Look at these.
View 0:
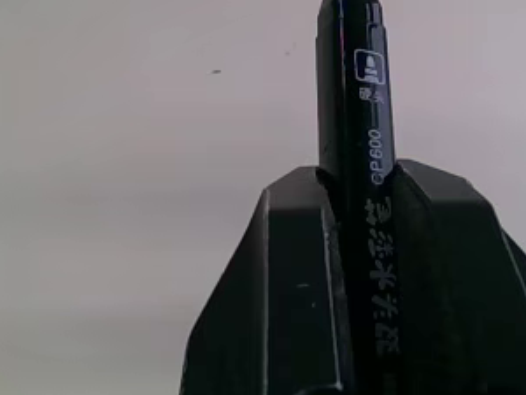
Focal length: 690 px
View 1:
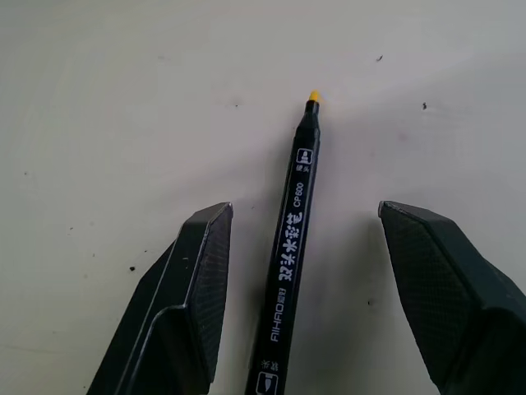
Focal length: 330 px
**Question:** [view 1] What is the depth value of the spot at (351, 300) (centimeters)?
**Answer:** 9.4

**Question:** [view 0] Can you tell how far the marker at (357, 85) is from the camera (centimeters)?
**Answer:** 9.7

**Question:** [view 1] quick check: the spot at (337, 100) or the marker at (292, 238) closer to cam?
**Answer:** marker at (292, 238)

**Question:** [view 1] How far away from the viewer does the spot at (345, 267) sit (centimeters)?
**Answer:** 9.8

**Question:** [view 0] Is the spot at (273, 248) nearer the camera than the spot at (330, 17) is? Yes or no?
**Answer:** Yes.

